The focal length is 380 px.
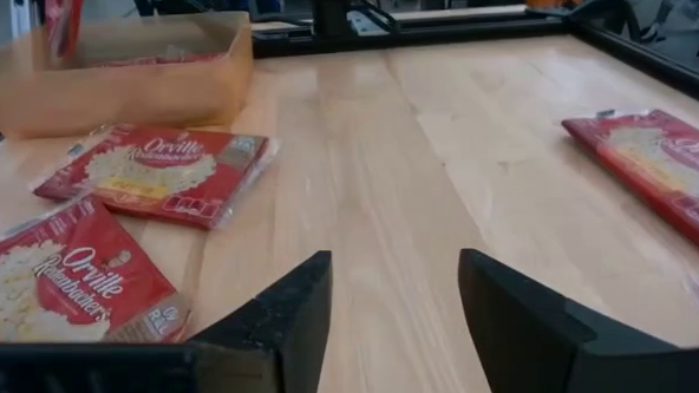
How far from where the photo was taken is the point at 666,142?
0.305 m

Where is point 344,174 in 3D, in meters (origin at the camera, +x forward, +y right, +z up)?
(0.316, -0.004, 0.018)

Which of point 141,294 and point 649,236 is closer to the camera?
point 141,294

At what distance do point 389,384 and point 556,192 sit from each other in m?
0.196

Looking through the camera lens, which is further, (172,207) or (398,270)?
(172,207)

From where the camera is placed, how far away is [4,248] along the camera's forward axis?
0.248 meters

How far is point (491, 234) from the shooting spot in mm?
255

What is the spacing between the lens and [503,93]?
422mm

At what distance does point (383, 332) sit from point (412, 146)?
187mm

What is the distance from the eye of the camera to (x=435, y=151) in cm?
33.7

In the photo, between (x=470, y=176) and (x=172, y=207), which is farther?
(x=470, y=176)

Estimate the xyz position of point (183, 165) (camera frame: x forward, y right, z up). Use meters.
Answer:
(0.313, -0.135, 0.025)

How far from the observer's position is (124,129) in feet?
1.179

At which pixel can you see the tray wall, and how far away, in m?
[131, 85], 0.354 m

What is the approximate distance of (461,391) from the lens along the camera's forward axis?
6.97 inches

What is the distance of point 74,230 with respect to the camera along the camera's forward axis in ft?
0.843

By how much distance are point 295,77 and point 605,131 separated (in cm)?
34.1

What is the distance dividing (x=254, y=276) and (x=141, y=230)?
100mm
